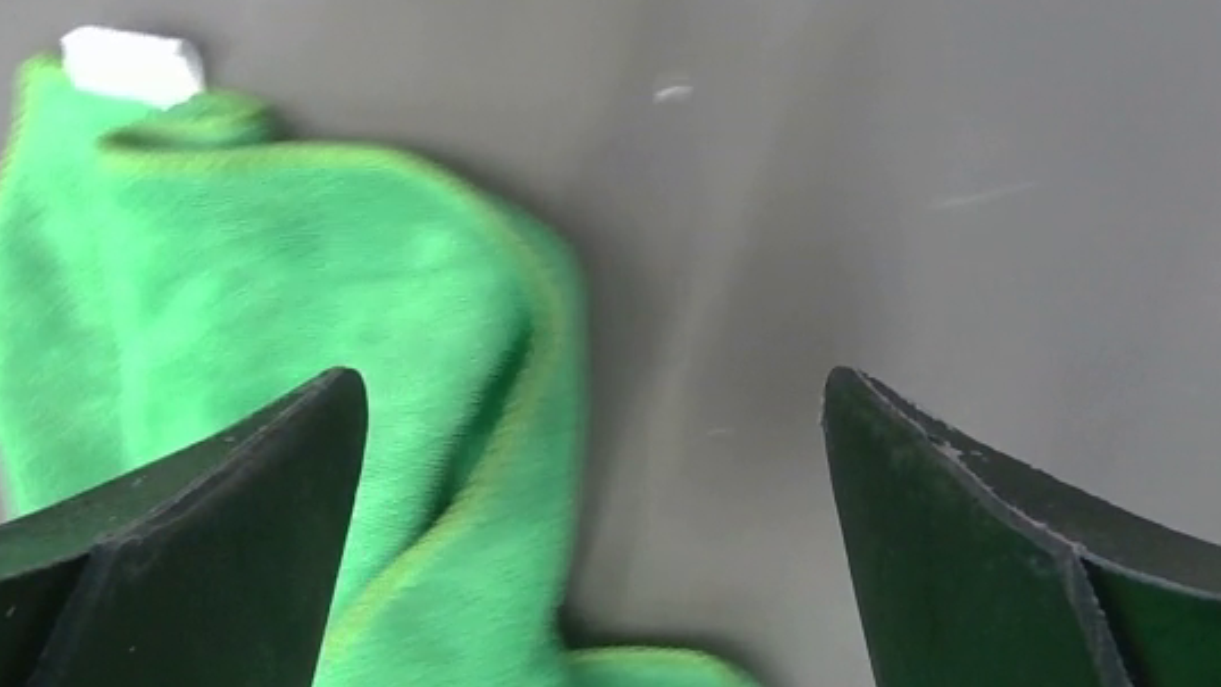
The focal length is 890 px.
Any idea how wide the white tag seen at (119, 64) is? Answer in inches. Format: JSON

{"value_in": 0.6}

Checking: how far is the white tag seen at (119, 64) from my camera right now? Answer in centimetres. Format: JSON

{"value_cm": 21.8}

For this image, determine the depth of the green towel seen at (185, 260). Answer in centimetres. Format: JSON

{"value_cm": 20.9}

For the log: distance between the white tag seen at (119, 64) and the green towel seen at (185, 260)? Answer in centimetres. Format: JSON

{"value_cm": 5.4}

